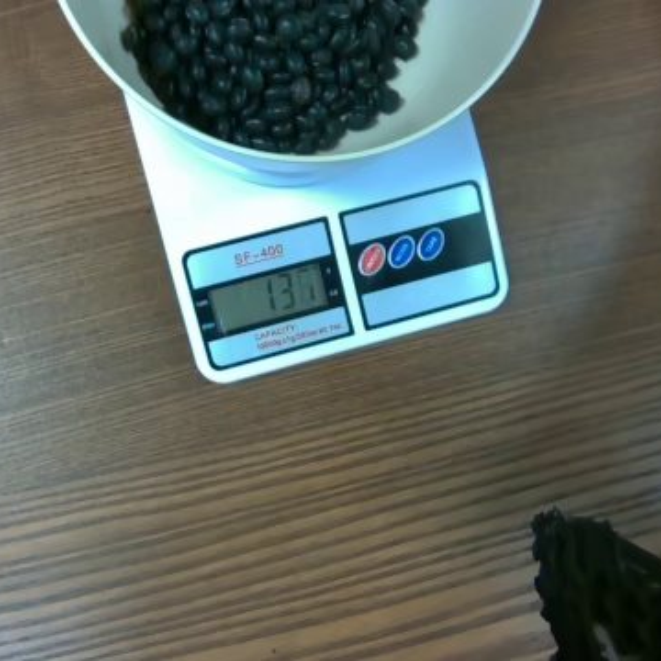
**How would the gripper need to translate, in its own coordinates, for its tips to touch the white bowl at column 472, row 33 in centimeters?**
Seen from the gripper's frame, the fingertips reach the white bowl by moving 7.3 cm to the right, 7.5 cm up and 17.7 cm forward.

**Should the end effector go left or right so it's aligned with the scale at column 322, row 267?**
Relative to the end effector, the scale falls on the right.

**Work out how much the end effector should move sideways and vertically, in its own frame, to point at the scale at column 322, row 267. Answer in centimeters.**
The sideways and vertical offset from the gripper's axis to the scale at column 322, row 267 is 2.0 cm to the right and 2.1 cm down.

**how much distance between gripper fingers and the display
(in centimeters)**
The display lies roughly 18.3 cm from the fingertips.

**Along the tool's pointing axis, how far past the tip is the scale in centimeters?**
Ignoring sideways offset, the scale is ahead of the fingertips along the approach axis by 18.6 cm.

